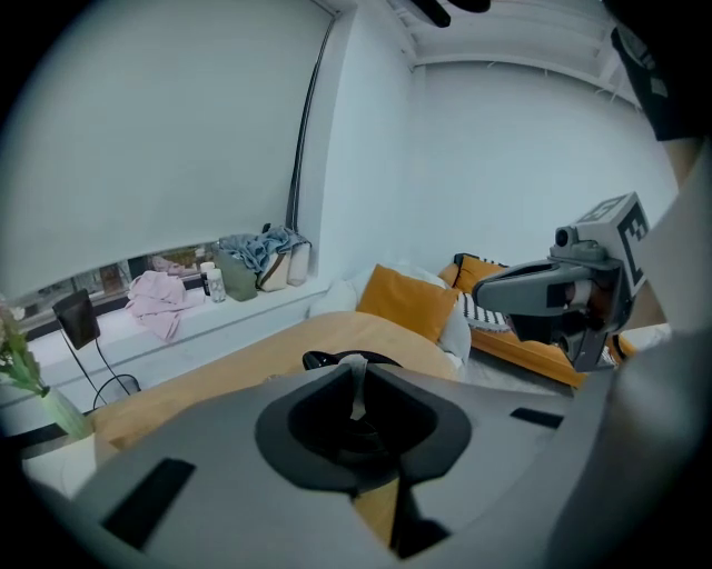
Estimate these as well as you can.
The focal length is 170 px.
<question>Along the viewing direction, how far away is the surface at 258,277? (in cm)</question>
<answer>68.6 centimetres</answer>
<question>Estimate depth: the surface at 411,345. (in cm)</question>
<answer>45.0 centimetres</answer>
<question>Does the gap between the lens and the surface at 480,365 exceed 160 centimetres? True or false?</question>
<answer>false</answer>
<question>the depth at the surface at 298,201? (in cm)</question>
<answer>89.9 centimetres</answer>
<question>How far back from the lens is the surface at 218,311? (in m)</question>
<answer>0.553 metres</answer>
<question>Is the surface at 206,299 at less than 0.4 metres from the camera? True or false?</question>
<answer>false</answer>
